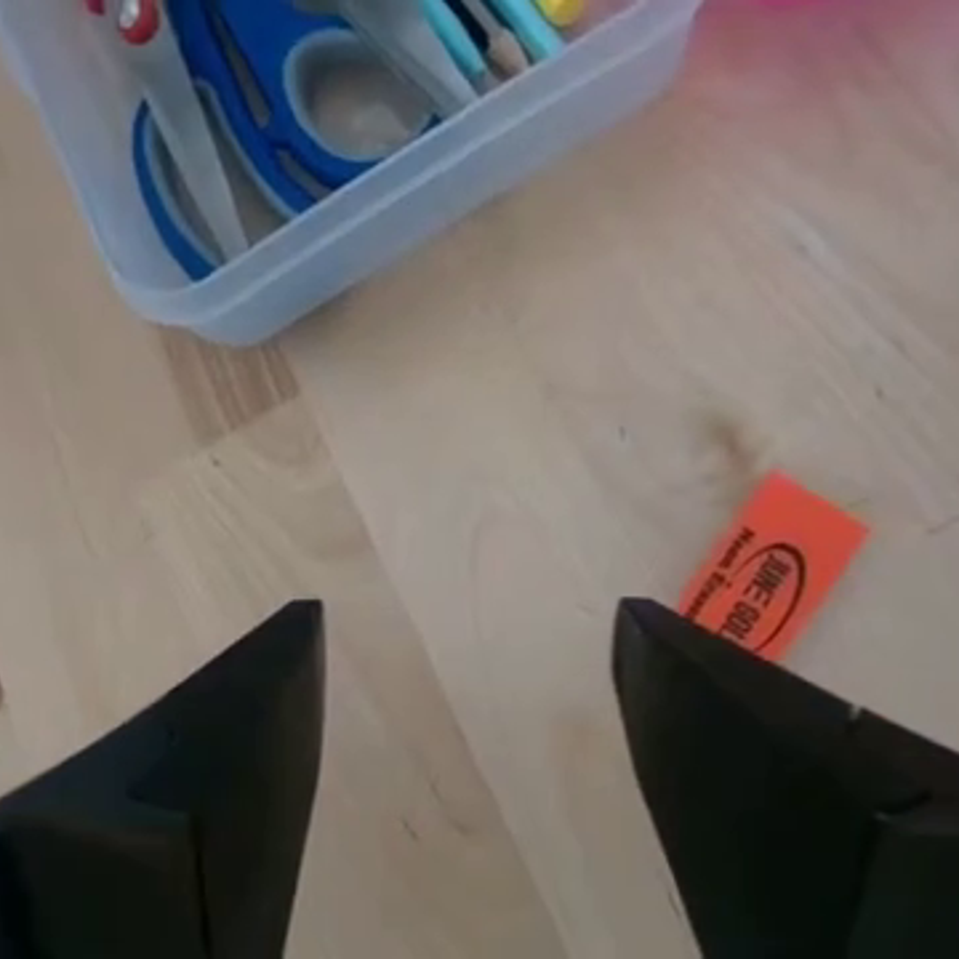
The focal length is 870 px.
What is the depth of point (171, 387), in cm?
20.2
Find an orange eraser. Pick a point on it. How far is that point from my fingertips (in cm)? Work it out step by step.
Where the fingertips would meet: pixel (468, 632), depth ≈ 10.9 cm
Orange eraser: pixel (787, 547), depth ≈ 15.6 cm
Forward = object depth - fingertip depth = 15.6 - 10.9 = 4.7 cm
Right of the fingertips ≈ 6.2 cm
Down from the fingertips ≈ -0.7 cm
Straight-line distance = √(forward² + right² + down²) = √(4.7² + 6.2² + (-0.7)²) = 7.8 cm
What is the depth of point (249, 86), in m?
0.204
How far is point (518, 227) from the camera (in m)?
0.188
